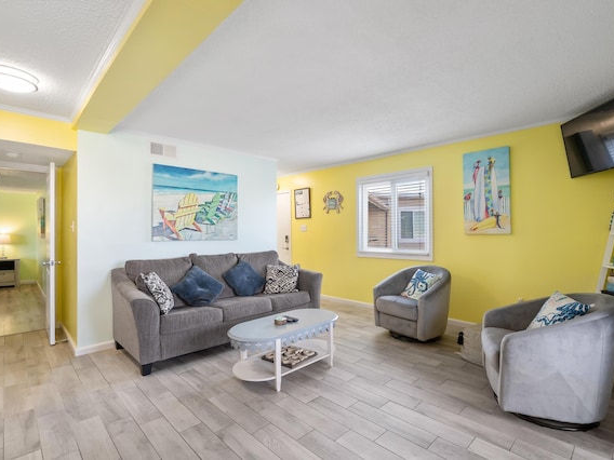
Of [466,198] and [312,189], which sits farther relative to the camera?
[312,189]

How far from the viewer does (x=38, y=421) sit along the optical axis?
7.15 feet

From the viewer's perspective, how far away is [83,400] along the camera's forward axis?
245cm

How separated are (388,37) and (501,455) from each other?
251cm

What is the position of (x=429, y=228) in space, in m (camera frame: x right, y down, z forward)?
(1.73, -0.02, 4.43)

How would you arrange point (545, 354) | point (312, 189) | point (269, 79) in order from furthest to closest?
point (312, 189)
point (269, 79)
point (545, 354)

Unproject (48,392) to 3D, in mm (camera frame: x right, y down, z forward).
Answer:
(-2038, 1283, 2561)

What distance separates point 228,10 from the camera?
4.87 ft

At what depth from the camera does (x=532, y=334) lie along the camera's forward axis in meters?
2.01

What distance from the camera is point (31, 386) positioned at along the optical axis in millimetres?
2664

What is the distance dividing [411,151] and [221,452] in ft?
13.8

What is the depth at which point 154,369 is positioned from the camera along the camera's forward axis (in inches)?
117

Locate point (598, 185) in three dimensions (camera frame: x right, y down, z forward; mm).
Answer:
(2929, -451, 3126)

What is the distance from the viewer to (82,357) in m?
3.28

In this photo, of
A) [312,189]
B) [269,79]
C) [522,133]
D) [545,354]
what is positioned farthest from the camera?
[312,189]

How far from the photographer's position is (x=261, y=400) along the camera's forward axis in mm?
2406

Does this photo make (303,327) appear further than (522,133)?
No

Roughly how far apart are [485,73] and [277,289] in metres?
3.13

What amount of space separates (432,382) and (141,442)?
7.11 ft

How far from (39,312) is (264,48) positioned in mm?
5465

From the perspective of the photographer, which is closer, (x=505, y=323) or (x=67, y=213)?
(x=505, y=323)

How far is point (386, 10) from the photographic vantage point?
5.53ft

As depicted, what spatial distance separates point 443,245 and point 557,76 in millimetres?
2338
